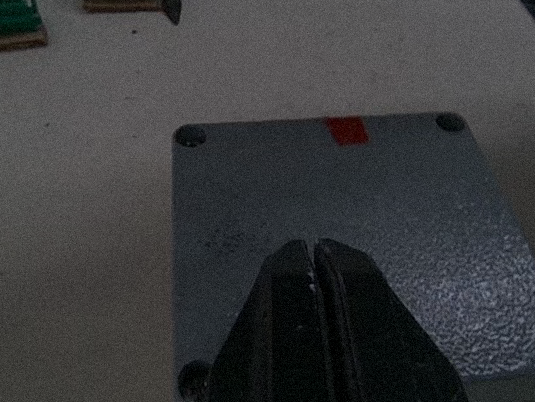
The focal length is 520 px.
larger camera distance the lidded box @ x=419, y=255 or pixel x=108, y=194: pixel x=108, y=194
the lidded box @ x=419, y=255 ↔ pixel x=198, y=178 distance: 2.1 inches
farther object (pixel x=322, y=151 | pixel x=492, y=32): pixel x=492, y=32
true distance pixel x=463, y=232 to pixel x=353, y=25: 7.9 inches
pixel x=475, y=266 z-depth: 4.3 inches
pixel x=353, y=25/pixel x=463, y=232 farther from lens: pixel x=353, y=25
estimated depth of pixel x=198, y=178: 4.8 inches
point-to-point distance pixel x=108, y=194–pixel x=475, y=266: 5.2 inches
